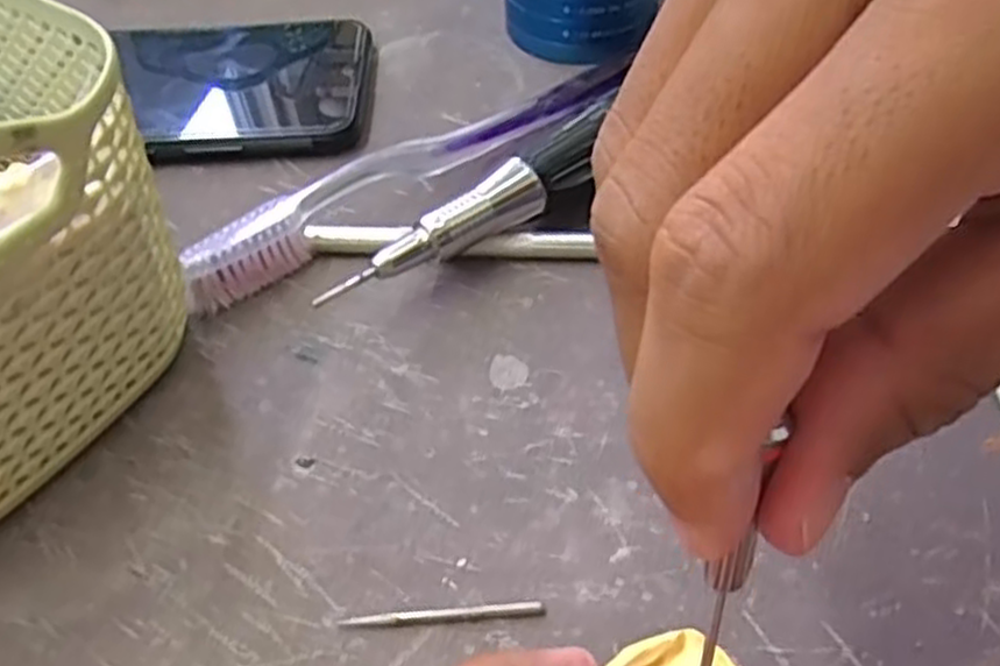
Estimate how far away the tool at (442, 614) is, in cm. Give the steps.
Opposite edges: (339, 624), (545, 609)
Actual size parallel to the image plane ≈ 4.3 cm
Size in the image = sqrt((545 - 339)^2 + (624 - 609)^2) = 207 px
Focal length ≈ 870 px
Distance = focal length * actual size / size in the image = 870 * 4.3 / 207 = 18.1 cm
